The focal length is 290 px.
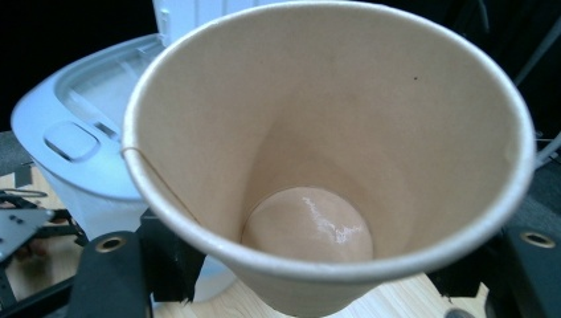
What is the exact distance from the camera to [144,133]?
64mm

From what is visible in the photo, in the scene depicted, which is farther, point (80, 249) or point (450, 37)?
point (80, 249)

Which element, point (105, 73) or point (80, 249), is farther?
point (80, 249)

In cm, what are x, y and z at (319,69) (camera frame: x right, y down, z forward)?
(1.4, -3.1, 10.0)

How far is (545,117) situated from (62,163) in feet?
7.43

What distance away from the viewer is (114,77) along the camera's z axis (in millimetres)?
292

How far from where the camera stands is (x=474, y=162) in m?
0.07

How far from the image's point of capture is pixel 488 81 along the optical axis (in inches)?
2.63

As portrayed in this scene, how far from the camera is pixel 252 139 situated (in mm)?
122

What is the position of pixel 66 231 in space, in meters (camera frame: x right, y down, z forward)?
(-0.262, 0.089, 0.351)

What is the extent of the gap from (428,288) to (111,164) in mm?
411

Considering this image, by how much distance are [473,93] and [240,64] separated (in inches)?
2.58

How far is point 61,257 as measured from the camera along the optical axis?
1.237 ft

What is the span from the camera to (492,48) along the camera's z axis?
5.627 feet

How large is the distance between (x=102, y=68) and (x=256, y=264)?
0.31 m

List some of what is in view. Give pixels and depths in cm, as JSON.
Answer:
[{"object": "cup", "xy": [331, 159], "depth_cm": 14.2}]

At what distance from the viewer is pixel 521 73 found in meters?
1.64
